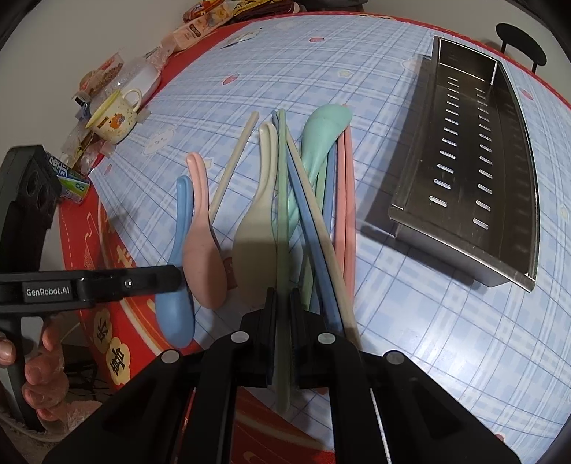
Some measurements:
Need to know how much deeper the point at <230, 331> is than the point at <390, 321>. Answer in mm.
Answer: 26
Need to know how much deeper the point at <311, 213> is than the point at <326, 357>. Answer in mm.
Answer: 68
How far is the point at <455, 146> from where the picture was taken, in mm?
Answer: 137
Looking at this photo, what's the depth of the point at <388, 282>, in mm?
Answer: 122
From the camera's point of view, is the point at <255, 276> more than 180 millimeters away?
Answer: No
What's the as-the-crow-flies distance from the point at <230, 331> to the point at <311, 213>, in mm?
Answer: 95
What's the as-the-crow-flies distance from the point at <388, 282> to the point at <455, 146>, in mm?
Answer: 130
